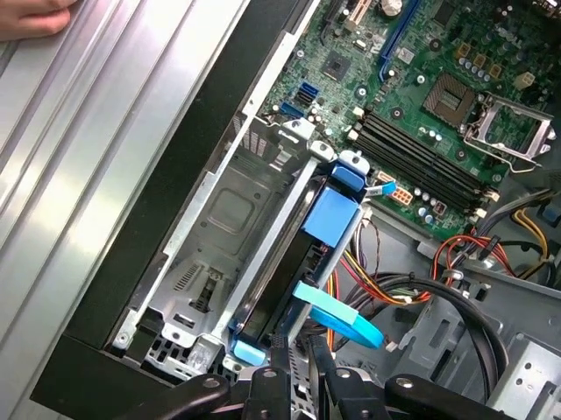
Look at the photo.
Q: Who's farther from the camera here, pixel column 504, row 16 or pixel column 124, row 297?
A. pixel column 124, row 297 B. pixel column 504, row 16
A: B.
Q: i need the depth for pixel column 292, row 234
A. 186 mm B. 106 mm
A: A.
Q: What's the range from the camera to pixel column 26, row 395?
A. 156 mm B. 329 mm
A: B.
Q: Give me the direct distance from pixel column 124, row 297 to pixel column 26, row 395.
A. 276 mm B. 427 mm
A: A.
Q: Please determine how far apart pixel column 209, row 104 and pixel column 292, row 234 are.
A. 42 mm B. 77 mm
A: B.
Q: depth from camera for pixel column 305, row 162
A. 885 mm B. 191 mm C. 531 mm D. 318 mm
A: B.
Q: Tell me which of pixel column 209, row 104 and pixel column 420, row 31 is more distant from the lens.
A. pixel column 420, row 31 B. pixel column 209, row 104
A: A.
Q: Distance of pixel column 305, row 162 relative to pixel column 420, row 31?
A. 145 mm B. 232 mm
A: B.
